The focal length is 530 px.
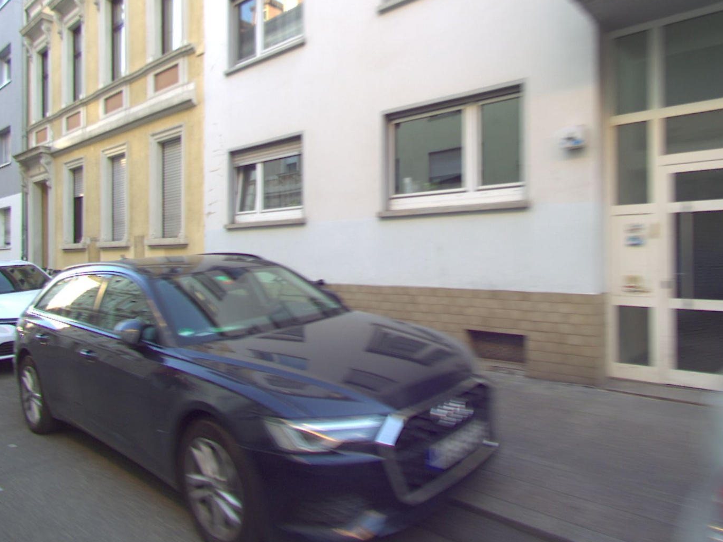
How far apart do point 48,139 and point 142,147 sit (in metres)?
5.90

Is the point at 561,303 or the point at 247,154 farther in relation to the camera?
the point at 247,154

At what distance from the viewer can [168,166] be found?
437 inches

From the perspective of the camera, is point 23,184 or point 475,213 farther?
point 23,184

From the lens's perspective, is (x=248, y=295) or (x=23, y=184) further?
(x=23, y=184)

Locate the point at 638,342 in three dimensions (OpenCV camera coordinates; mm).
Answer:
(2776, 698, 5309)

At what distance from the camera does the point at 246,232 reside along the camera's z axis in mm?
9030

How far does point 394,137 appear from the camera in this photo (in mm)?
6986

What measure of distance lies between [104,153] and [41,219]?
16.9 feet

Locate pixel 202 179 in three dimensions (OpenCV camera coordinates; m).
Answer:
(-3.01, -1.69, 9.94)

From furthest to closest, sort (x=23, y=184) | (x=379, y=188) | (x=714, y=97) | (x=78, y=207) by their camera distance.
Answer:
(x=23, y=184) > (x=78, y=207) > (x=379, y=188) > (x=714, y=97)

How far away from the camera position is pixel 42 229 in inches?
646

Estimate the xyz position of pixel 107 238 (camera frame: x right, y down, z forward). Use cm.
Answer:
(-615, -76, 1284)

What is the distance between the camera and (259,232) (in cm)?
876

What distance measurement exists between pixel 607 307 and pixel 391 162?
10.6ft

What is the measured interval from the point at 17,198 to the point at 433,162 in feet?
47.2

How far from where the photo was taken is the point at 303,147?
8.14 metres

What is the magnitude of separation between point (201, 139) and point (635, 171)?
7.54 m

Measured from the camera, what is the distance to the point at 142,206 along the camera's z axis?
11516 millimetres

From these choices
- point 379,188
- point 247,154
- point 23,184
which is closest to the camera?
point 379,188

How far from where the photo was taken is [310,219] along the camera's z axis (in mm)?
7942

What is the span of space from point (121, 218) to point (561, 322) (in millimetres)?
10717

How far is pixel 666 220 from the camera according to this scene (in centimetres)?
506
